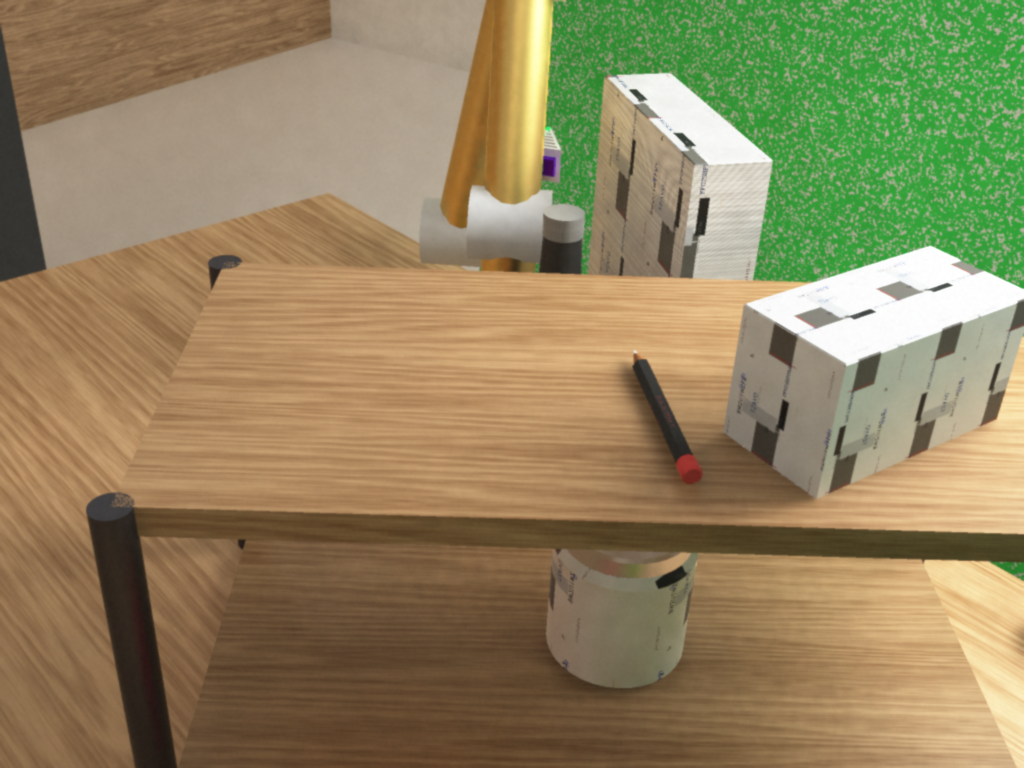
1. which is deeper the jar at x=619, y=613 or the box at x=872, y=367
That's the jar.
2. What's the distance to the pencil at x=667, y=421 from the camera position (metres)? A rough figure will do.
Its depth is about 0.59 metres.
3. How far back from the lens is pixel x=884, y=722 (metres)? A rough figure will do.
I'd say 0.72 metres.
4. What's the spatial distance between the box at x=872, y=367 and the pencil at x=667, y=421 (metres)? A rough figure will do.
Around 0.11 metres, point to point.
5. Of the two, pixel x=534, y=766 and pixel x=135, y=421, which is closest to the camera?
Pixel x=534, y=766 is closer.
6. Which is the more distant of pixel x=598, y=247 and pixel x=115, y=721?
Pixel x=598, y=247, by depth.
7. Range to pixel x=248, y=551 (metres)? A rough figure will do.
0.84 metres, roughly.
